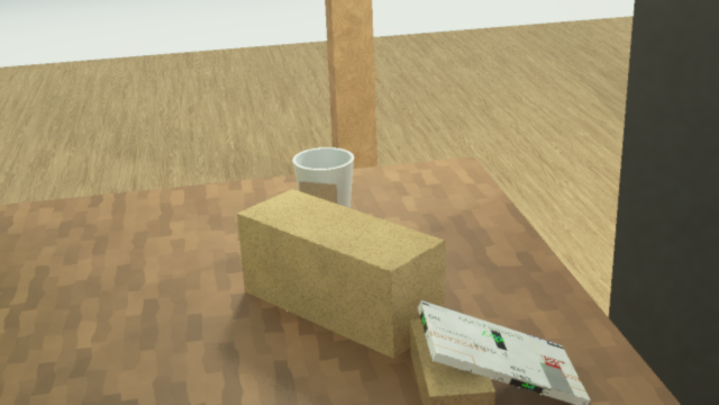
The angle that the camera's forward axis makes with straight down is 66°.
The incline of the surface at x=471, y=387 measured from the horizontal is 1°.
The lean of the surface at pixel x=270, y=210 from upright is 90°.
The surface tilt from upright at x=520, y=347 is 66°.
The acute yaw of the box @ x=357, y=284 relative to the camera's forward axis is 47°.
